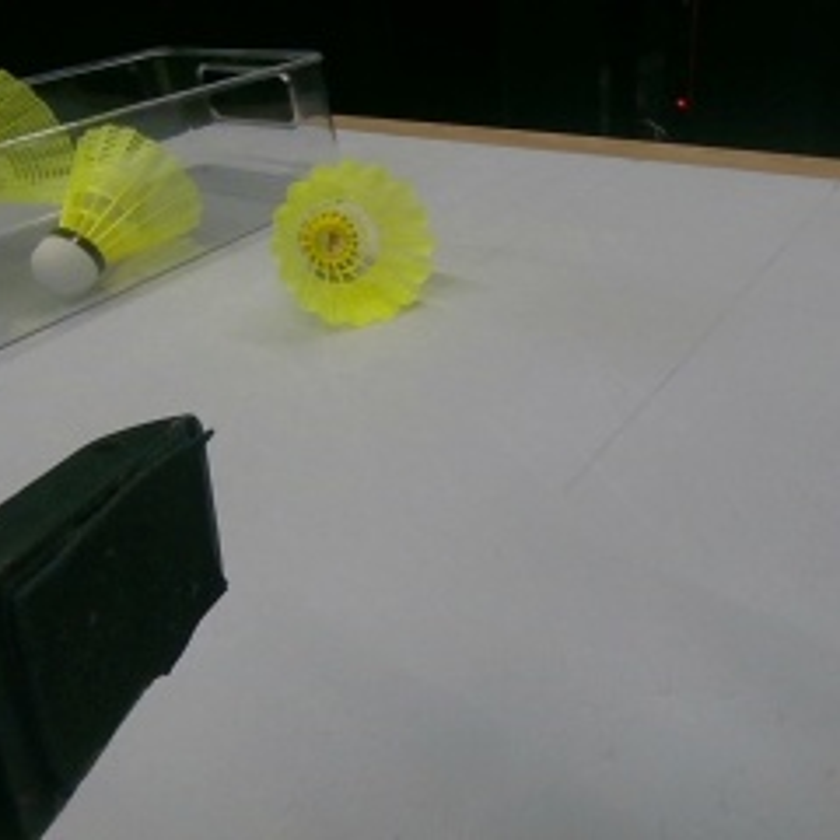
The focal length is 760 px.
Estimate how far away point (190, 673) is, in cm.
17.6
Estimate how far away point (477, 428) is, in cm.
24.7
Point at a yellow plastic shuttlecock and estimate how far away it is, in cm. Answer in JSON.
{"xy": [351, 232], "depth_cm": 31.3}
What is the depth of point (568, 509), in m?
0.212
